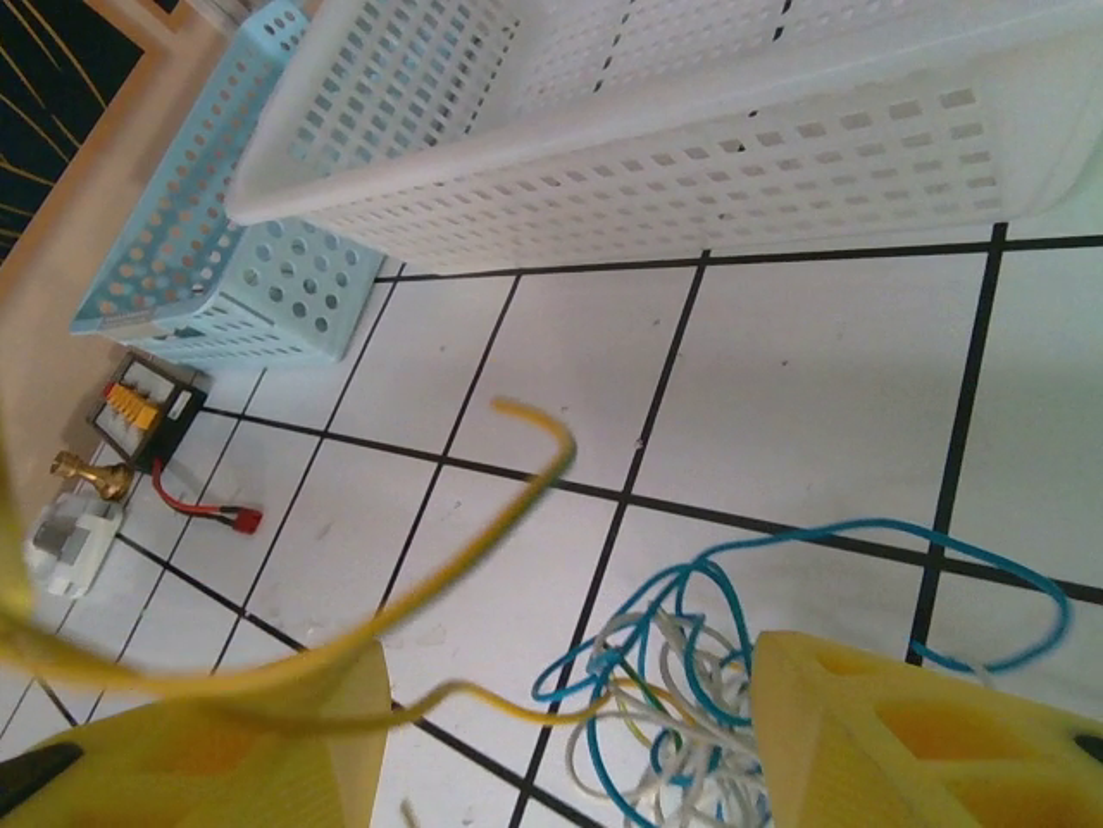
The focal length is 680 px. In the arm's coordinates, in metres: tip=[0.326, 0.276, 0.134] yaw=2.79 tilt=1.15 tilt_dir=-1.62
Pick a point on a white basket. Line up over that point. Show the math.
White basket: at (598, 171)
Where the gripper would land: (819, 766)
Error right in the image ≈ -0.007 m
Error up in the image ≈ 0.154 m
Image right, in the arm's axes = (cos(yaw), sin(yaw)) = (cos(2.79), sin(2.79)) = (-0.939, 0.344)
Image up, in the arm's axes = (-sin(yaw), cos(yaw)) = (-0.344, -0.939)
Move = error right · image right + error up · image up = -0.007 · (-0.939, 0.344) + 0.154 · (-0.344, -0.939) = (-0.046, -0.147) m
New position = tip + move = (0.326, 0.276) + (-0.046, -0.147) = (0.280, 0.129) m
Distance to move = √((-0.046)² + (-0.147)²) = 0.154 m
Lined up to begin with (within 0.02 m)? 0.154 ≥ 0.02, so no
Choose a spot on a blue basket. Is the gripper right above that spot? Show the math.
Blue basket: at (300, 276)
Where the gripper would land: (819, 766)
Error right in the image ≈ -0.203 m
Error up in the image ≈ 0.246 m
Image right, in the arm's axes = (cos(yaw), sin(yaw)) = (cos(2.79), sin(2.79)) = (-0.939, 0.344)
Image up, in the arm's axes = (-sin(yaw), cos(yaw)) = (-0.344, -0.939)
Move = error right · image right + error up · image up = -0.203 · (-0.939, 0.344) + 0.246 · (-0.344, -0.939) = (0.106, -0.301) m
New position = tip + move = (0.326, 0.276) + (0.106, -0.301) = (0.432, -0.025) m
Distance to move = √(0.106² + (-0.301)²) = 0.319 m
Lined up (within 0.02 m)? 0.319 ≥ 0.02, so no
